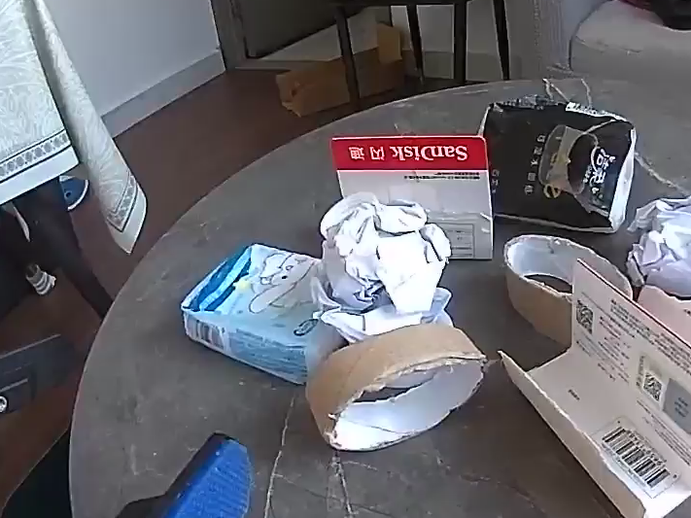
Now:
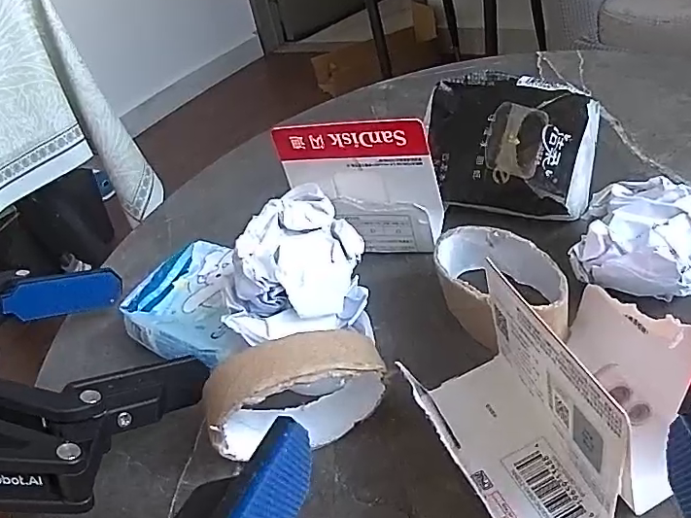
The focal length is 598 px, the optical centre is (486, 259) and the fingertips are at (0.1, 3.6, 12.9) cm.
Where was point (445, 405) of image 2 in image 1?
[543, 389]
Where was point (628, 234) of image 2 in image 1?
[678, 242]
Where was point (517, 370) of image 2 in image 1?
[596, 359]
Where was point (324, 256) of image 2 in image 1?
[419, 256]
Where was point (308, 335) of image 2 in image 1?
[412, 329]
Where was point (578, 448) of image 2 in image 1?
[668, 417]
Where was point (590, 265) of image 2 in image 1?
[648, 269]
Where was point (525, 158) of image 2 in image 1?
[575, 176]
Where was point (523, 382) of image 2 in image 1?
[603, 369]
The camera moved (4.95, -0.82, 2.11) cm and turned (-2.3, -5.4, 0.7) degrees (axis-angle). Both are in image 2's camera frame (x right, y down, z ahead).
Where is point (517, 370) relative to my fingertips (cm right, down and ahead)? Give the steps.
In image 1: (596, 359)
Lens distortion: small
Without the rotation = (596, 359) rotated by (2.3, 5.4, -0.7) degrees = (656, 335)
Disparity in x = 656 - 517 = 139 px
Pixels from centre = 656 - 486 = 170 px
Depth = (focal length · move right - pixels from centre · move ahead) / disparity = (598 · 4.95 - 170 · 2.11) / 139 = (2960.1 - 358.7) / 139 = 2601.4 / 139 = 18.7 cm
Right of the camera = (x - centre x) · depth / focal length = (517 - 486) · 18.7 / 598 = 1.0 cm
Down from the camera = (y - centre y) · depth / focal length = (370 - 259) · 18.7 / 598 = 3.5 cm
From the fingertips = (right, down, depth) - fingertips = (1.0, 3.5, 18.7) - (0.1, 3.6, 12.9) = (0.9, -0.1, 5.8) cm
Between the fingers? no
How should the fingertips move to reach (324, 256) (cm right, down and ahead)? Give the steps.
In image 1: (419, 256)
Lens distortion: small
Without the rotation = (419, 256) rotated by (2.3, 5.4, -0.7) degrees = (475, 233)
Disparity in x = 475 - 324 = 151 px
Pixels from centre = 475 - 486 = -11 px
Depth = (focal length · move right - pixels from centre · move ahead) / disparity = (598 · 4.95 - (-11) · 2.11) / 151 = (2960.1 - (-23.21)) / 151 = 2983.31 / 151 = 19.8 cm
Right of the camera ≈ -5.5 cm
Down from the camera ≈ -0.1 cm
From the fingertips = (right, down, depth) - fingertips = (-5.5, -0.1, 19.8) - (0.1, 3.6, 12.9) = (-5.6, -3.7, 6.9) cm
Between the fingers? no
